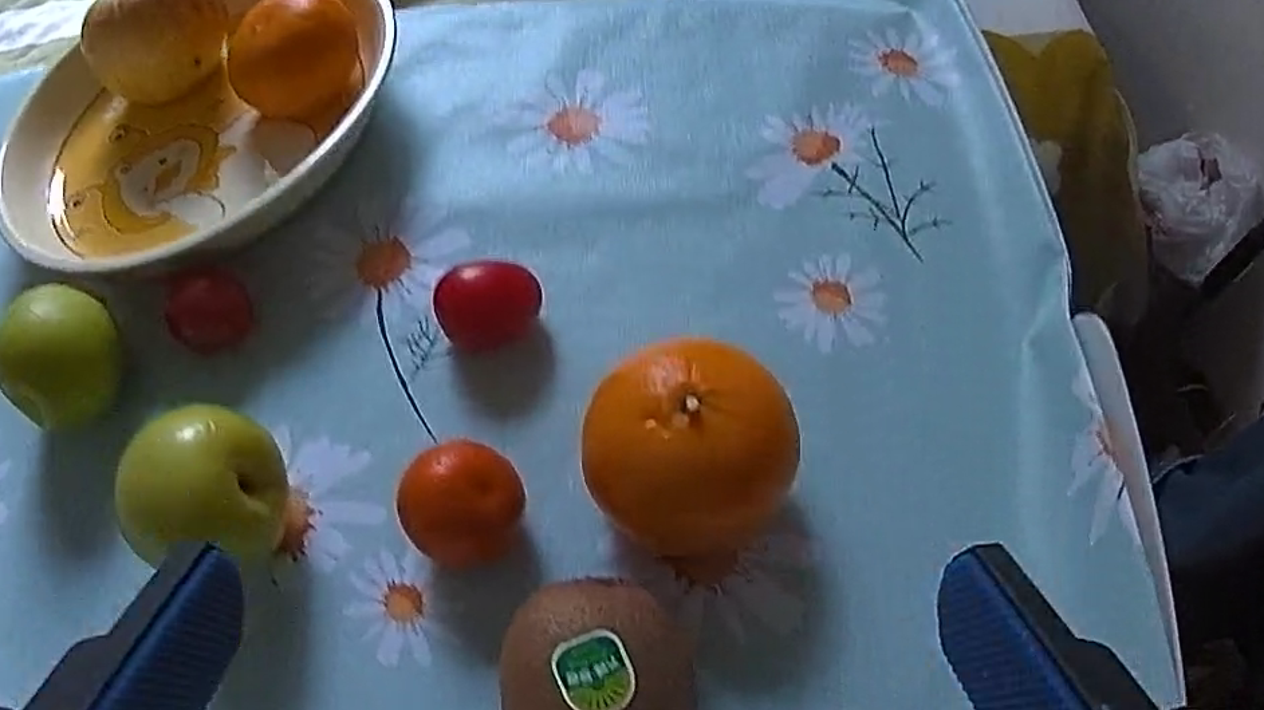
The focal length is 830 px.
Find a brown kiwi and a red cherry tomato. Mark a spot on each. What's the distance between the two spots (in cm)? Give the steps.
Brown kiwi: at (595, 666), depth: about 18.5 cm
Red cherry tomato: at (484, 303), depth: about 26.2 cm
Gap across the image: about 9.5 cm
Depth gap = 26.2 - 18.5 = 7.7 cm
Total distance = sqrt(gap across the image^2 + depth gap^2) = sqrt(9.5^2 + 7.7^2) = 12.2 cm
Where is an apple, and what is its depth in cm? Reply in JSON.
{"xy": [200, 472], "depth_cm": 20.8}
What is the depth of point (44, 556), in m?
0.241
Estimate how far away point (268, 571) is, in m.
0.238
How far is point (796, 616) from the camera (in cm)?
22.2
